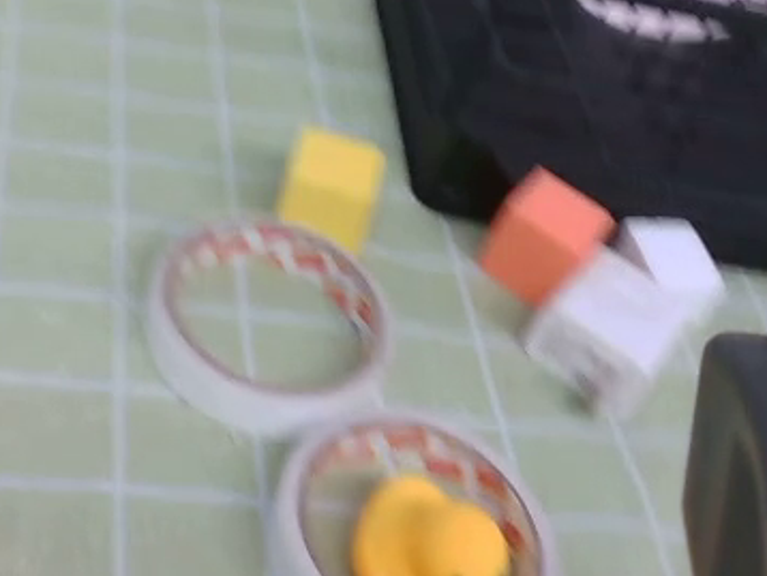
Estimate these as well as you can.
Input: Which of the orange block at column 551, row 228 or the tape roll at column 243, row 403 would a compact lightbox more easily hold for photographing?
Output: the orange block
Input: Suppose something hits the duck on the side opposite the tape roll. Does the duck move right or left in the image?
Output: left
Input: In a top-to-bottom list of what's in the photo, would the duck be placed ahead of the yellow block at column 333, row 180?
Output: no
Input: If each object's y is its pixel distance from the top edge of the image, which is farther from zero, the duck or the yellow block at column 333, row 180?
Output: the duck
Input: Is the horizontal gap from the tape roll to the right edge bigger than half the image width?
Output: yes
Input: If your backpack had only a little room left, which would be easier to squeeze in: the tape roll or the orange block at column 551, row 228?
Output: the orange block
